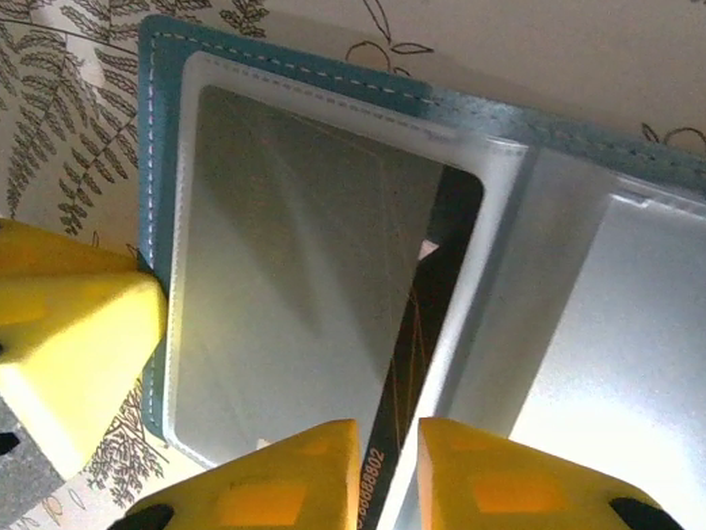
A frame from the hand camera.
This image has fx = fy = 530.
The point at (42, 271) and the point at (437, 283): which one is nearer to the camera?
The point at (437, 283) is the nearer one.
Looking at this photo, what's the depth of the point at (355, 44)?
Estimated at 9.1 cm.
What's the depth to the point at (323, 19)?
The depth is 9.2 cm.
